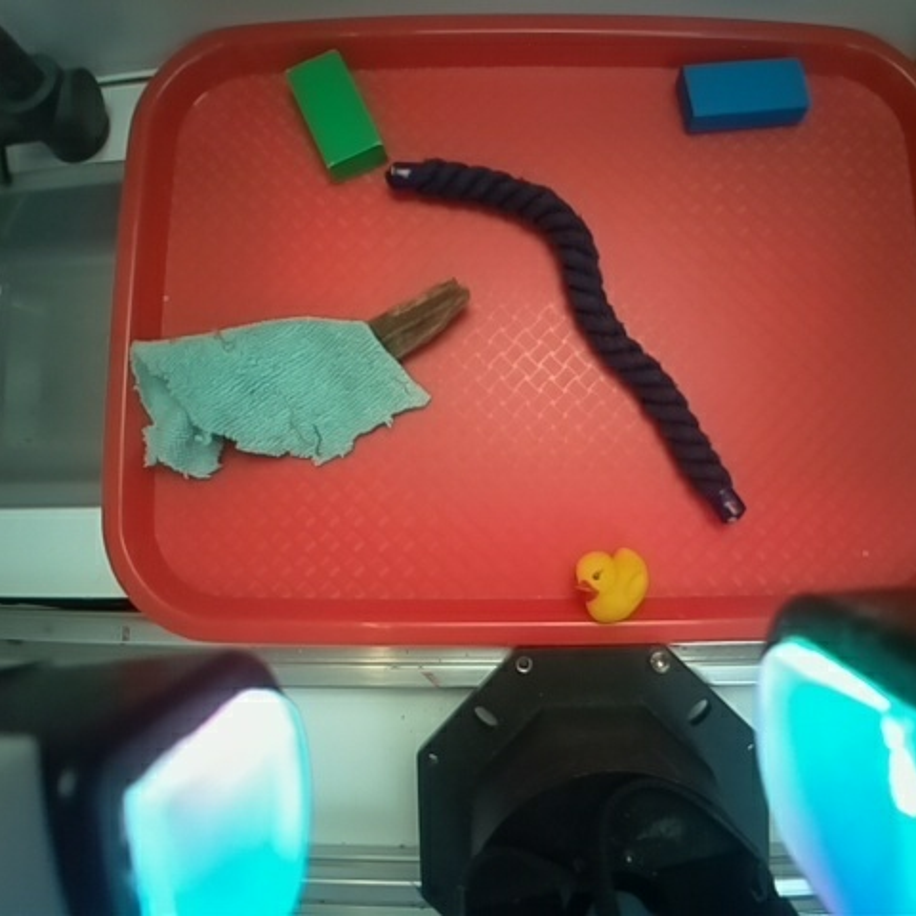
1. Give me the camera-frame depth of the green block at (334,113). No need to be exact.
About 31 centimetres.
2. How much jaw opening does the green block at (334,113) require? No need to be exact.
About 3 centimetres.
